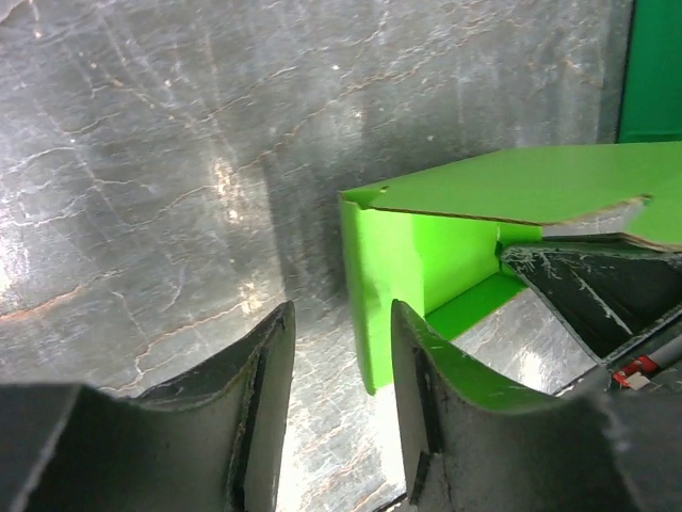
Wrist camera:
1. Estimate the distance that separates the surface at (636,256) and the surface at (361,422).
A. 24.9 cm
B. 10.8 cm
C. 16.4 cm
C
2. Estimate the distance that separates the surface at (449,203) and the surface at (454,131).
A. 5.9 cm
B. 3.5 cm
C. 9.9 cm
C
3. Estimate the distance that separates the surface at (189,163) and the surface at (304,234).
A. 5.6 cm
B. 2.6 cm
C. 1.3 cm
A
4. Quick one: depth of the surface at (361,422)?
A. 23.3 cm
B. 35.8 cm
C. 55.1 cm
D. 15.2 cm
A
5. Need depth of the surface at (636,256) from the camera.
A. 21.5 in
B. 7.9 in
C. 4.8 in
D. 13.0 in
B
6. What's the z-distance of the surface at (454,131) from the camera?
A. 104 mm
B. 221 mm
B
